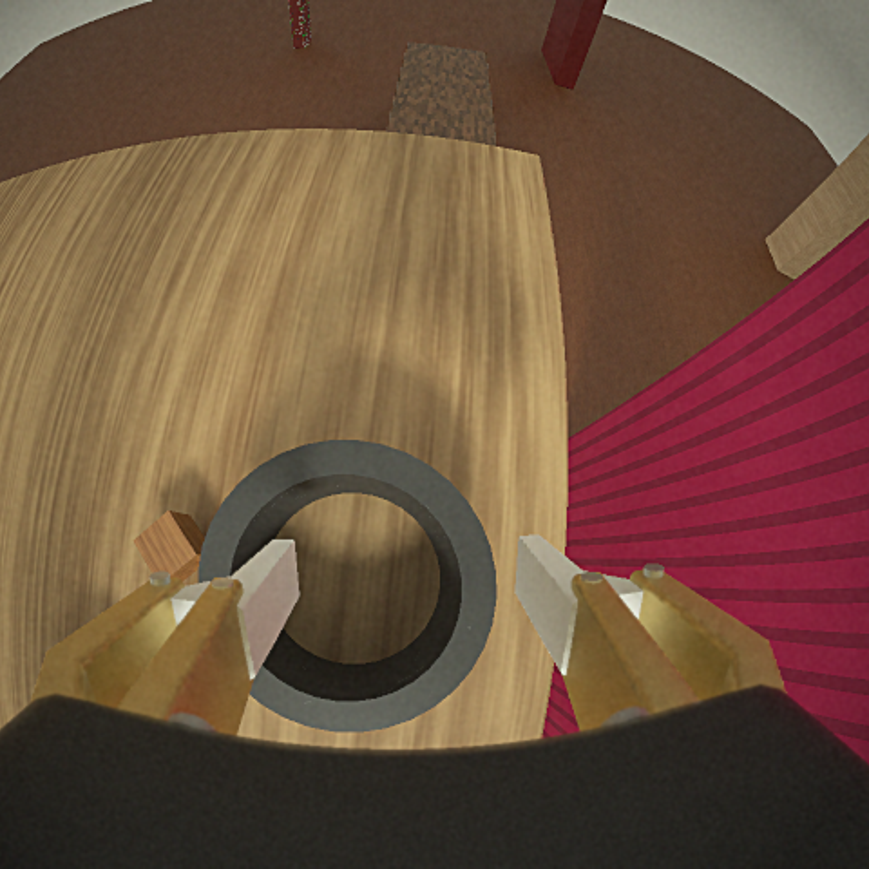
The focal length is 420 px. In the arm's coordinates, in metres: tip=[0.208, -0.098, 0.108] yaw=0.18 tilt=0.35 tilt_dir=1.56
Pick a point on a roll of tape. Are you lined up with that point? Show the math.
Roll of tape: pixel (395, 676)
Where the gripper would land: (396, 562)
Offset right in the image ≈ -0.001 m
Offset up in the image ≈ -0.041 m
Image right, in the arm's axes = (cos(yaw), sin(yaw)) = (cos(0.18), sin(0.18)) = (0.984, 0.179)
Image up, in the arm's axes = (-sin(yaw), cos(yaw)) = (-0.179, 0.984)
Move = offset right × image right + offset up × image up = -0.001 × (0.984, 0.179) + (-0.041) × (-0.179, 0.984) = (0.006, -0.041) m
New position = tip + move = (0.208, -0.098) + (0.006, -0.041) = (0.214, -0.139) m
Distance to move = √(0.006² + (-0.041)²) = 0.041 m
Lined up (within 0.02 m)? 0.041 ≥ 0.02, so no
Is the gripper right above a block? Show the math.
Block: pixel (172, 545)
Where the gripper would land: (396, 562)
Offset right in the image ≈ -0.092 m
Offset up in the image ≈ 0.004 m
Image right, in the arm's axes = (cos(yaw), sin(yaw)) = (cos(0.18), sin(0.18)) = (0.984, 0.179)
Image up, in the arm's axes = (-sin(yaw), cos(yaw)) = (-0.179, 0.984)
Move = offset right × image right + offset up × image up = -0.092 × (0.984, 0.179) + 0.004 × (-0.179, 0.984) = (-0.091, -0.013) m
New position = tip + move = (0.208, -0.098) + (-0.091, -0.013) = (0.117, -0.111) m
Distance to move = √((-0.091)² + (-0.013)²) = 0.092 m
Lined up (within 0.02 m)? 0.092 ≥ 0.02, so no
